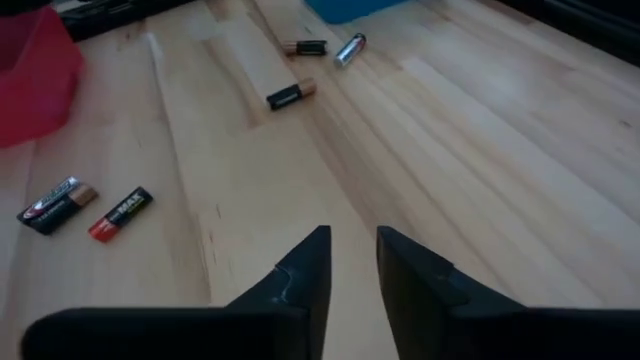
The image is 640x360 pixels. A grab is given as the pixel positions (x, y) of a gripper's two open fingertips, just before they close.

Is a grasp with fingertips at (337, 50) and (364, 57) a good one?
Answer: Yes

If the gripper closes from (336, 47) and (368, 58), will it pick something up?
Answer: Yes

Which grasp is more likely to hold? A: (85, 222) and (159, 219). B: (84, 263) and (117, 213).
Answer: A

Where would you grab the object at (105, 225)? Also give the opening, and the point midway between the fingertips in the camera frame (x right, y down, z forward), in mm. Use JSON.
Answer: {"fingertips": [[112, 202], [139, 235]], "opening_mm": 49, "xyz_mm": [-156, 28, 254]}

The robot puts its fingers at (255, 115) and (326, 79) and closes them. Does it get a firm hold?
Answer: Yes

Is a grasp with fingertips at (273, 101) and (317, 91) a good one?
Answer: No

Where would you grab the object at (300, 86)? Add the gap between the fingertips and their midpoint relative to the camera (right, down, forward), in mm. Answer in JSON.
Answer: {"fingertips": [[256, 111], [328, 83]], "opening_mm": 75, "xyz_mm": [-30, -83, 314]}

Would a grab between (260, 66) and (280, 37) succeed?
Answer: No

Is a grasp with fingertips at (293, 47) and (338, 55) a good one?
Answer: No

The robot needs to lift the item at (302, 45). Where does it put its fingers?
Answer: [[295, 66], [309, 38]]

